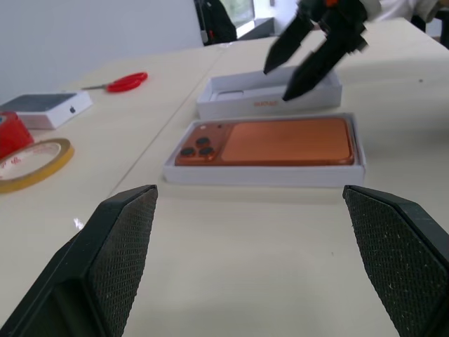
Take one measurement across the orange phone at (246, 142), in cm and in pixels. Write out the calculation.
Physical span ≈ 15.8 cm
Opposite edges: (183, 144), (352, 141)
Span in pixels = √((352 - 183)² + (144 - 141)²) = 169 px
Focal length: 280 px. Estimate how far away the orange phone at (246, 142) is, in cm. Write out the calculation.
Distance = focal length · physical span / span in pixels = 280 · 15.8 / 169 = 26.2 cm
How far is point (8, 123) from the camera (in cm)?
38.5
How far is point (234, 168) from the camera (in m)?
0.239
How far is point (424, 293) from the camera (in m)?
0.062
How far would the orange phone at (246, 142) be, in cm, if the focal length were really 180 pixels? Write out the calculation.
Distance = focal length · physical span / span in pixels = 180 · 15.8 / 169 = 16.8 cm
